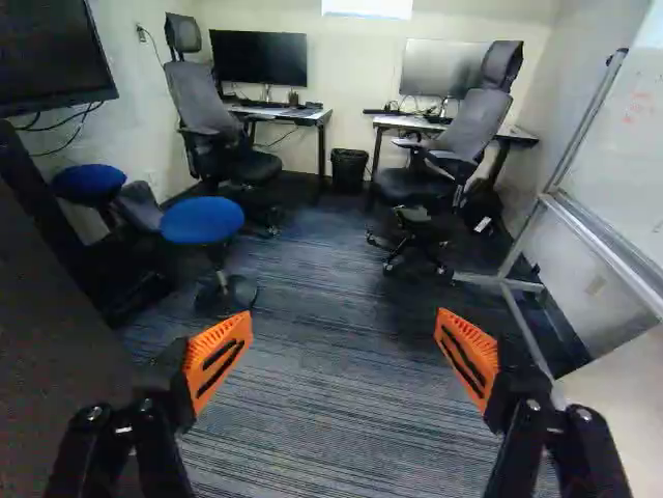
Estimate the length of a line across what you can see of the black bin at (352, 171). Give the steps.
Actual size ≈ 30.0 cm
Endpoints: (333, 170), (363, 172)
Apparent size = √((363 - 333)² + (172 - 170)²) = 30 px
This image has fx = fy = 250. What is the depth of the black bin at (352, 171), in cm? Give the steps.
Depth = focal length × actual size / apparent size = 250 × 30.0 / 30 = 250.0 cm
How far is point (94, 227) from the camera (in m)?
1.55
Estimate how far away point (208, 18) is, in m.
2.07
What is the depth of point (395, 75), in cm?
209.7
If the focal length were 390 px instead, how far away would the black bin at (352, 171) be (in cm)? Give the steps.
Depth = focal length × actual size / apparent size = 390 × 30.0 / 30 = 390.0 cm
